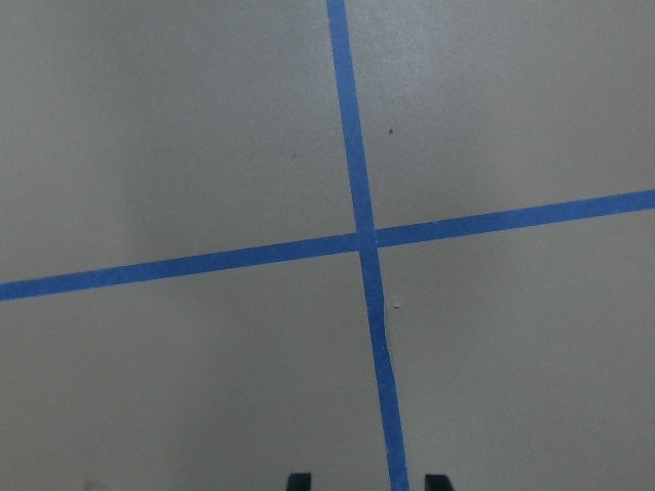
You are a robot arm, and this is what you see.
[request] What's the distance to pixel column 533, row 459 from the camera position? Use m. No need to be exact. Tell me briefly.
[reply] Depth: 0.25 m.
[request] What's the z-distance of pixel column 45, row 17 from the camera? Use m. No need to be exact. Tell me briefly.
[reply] Roughly 0.27 m from the viewpoint.
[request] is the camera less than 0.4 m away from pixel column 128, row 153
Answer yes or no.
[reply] yes
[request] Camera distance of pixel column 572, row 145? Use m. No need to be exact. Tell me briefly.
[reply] Approximately 0.25 m.
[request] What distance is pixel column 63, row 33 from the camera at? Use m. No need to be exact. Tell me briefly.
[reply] I'd say 0.27 m.
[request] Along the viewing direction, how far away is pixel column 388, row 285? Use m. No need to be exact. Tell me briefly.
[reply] Its depth is about 0.26 m.
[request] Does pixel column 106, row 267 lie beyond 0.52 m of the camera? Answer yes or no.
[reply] no
